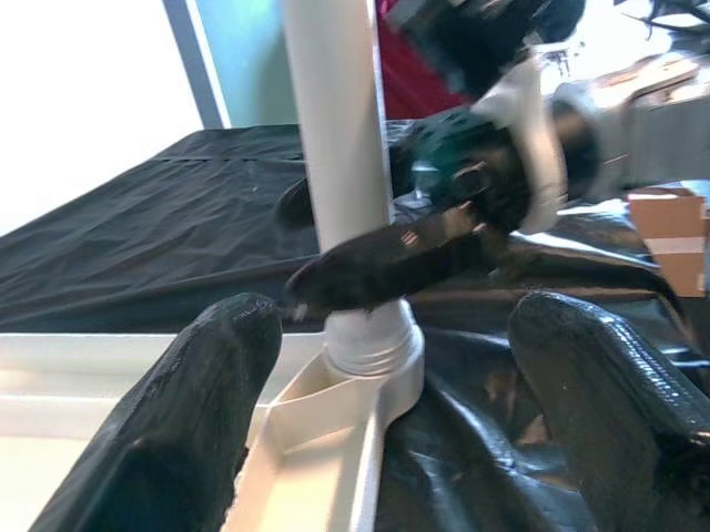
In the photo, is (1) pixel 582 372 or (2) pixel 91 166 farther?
(2) pixel 91 166

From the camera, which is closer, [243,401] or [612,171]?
[243,401]

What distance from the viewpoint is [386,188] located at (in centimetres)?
19.1

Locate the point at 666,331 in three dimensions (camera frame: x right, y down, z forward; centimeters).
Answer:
(17.7, 3.7, 26.2)

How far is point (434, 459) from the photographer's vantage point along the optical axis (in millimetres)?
205

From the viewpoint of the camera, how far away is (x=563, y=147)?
18.7 centimetres

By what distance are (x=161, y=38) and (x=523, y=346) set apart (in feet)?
2.910

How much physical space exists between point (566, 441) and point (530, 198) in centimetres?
11.8

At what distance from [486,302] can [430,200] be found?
0.386ft

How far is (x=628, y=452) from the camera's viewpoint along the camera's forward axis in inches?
2.56

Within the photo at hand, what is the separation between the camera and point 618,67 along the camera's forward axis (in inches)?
7.52

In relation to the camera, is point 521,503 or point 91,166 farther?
point 91,166

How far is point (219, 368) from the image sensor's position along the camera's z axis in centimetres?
7.2

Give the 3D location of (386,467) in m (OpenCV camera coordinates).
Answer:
(0.011, 0.091, 0.206)

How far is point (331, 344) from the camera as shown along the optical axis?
0.225 metres

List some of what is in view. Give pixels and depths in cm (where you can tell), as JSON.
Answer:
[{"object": "leg", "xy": [333, 111], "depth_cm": 17.0}, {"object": "cardboard box", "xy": [666, 223]}]

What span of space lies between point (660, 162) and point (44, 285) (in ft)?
1.528

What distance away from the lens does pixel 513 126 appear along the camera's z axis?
17.6cm
